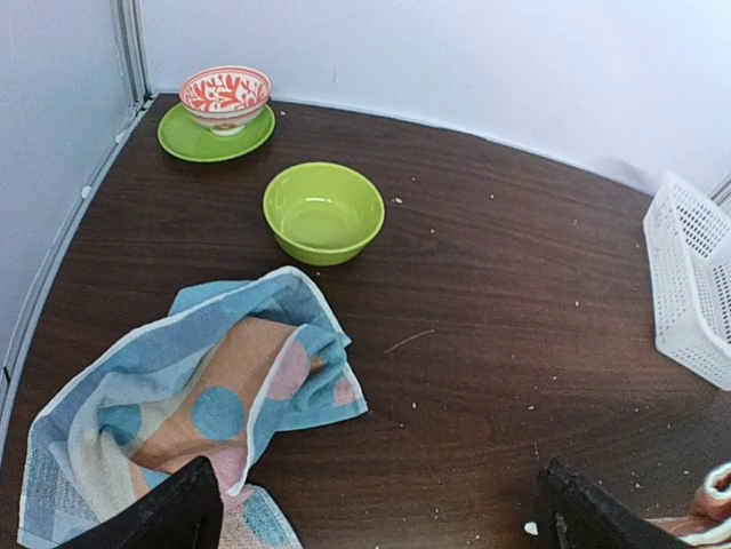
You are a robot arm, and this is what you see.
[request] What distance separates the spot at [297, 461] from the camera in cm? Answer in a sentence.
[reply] The camera is separated from the spot at [297, 461] by 27.8 centimeters.
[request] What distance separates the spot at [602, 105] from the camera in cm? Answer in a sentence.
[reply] The camera is separated from the spot at [602, 105] by 51.7 centimeters.
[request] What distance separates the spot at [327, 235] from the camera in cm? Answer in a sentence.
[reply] The camera is separated from the spot at [327, 235] by 38.4 centimeters.
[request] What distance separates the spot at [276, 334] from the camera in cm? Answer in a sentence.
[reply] The camera is separated from the spot at [276, 334] by 27.7 centimeters.
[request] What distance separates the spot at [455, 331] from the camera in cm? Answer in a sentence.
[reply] The camera is separated from the spot at [455, 331] by 37.2 centimeters.
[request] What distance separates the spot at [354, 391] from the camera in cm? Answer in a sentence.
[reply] The camera is separated from the spot at [354, 391] by 31.3 centimeters.
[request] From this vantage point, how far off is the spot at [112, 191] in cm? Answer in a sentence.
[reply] The picture puts the spot at [112, 191] at a depth of 36.8 centimeters.
